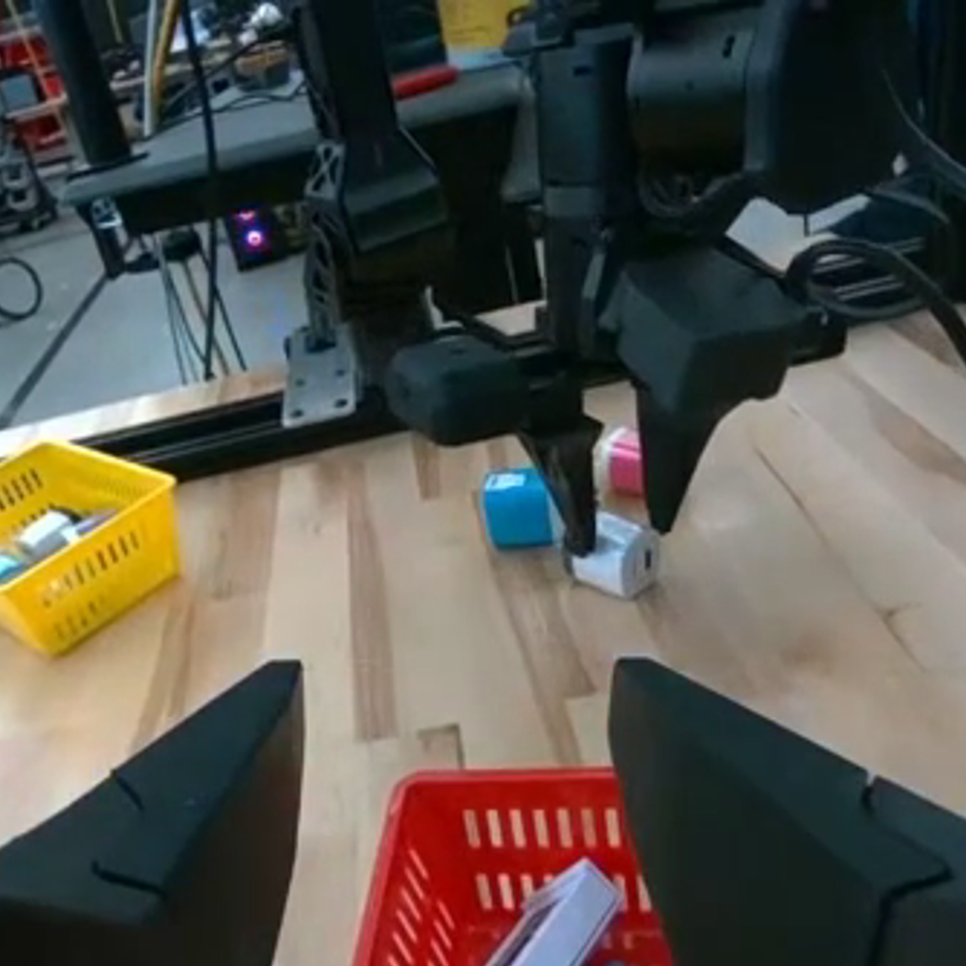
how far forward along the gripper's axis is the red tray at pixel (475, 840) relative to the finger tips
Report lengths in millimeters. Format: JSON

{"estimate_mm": 137}

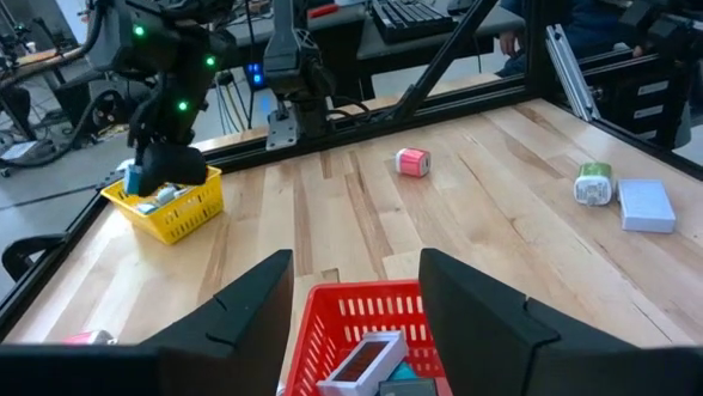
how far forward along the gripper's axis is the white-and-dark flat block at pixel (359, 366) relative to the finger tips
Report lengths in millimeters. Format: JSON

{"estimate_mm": 100}

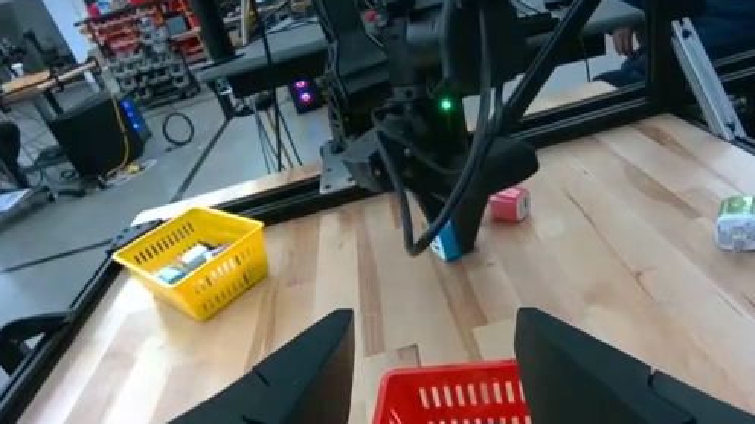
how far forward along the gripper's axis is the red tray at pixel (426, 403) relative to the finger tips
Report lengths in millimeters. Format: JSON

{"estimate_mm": 138}

